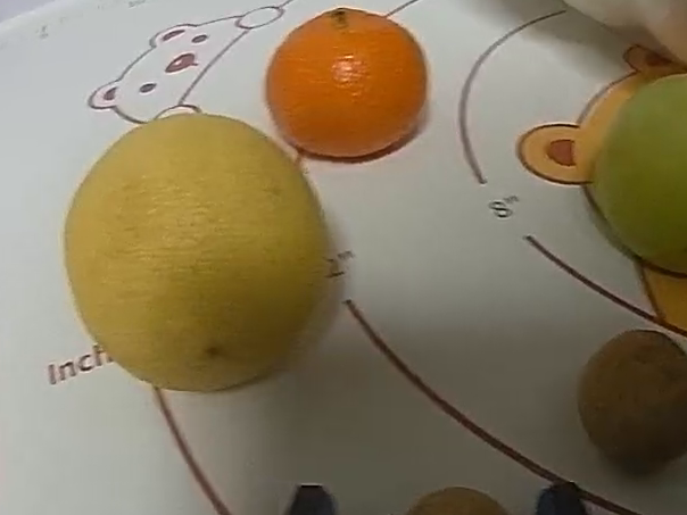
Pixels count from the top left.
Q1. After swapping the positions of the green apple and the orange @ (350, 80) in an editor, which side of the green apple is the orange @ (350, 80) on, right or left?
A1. right

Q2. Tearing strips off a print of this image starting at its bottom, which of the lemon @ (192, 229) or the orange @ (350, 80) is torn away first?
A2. the lemon

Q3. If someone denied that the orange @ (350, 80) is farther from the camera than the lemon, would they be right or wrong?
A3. wrong

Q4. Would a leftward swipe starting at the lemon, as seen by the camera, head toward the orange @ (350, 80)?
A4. no

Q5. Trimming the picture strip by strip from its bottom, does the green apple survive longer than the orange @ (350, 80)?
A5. no

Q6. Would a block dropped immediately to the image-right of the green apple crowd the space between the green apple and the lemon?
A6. no

